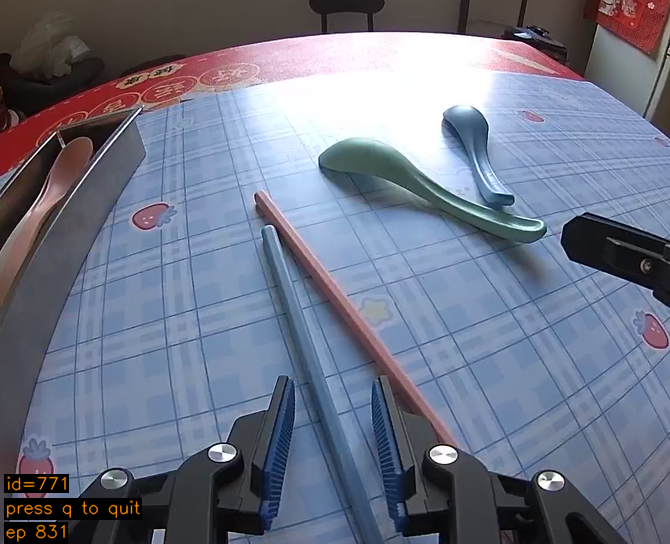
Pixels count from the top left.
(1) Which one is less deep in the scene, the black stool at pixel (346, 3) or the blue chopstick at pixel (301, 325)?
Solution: blue chopstick
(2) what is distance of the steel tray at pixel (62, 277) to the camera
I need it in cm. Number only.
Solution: 15.4
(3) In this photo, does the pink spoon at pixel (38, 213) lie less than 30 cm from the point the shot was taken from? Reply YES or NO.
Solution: YES
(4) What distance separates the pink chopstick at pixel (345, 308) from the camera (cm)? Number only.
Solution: 15.2
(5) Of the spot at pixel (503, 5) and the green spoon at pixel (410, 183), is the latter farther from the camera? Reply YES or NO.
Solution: NO
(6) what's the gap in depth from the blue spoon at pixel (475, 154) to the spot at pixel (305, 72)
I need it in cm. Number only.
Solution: 12.5
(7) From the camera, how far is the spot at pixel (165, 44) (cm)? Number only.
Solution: 91.7
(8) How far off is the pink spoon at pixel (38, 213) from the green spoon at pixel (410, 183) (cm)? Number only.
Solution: 23.8
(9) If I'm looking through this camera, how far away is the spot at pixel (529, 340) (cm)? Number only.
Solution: 14.6
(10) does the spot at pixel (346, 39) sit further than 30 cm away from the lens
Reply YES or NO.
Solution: YES
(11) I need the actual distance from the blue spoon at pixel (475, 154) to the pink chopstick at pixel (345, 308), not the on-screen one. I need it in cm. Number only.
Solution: 16.0
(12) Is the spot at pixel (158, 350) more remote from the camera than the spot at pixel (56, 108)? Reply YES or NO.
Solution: NO
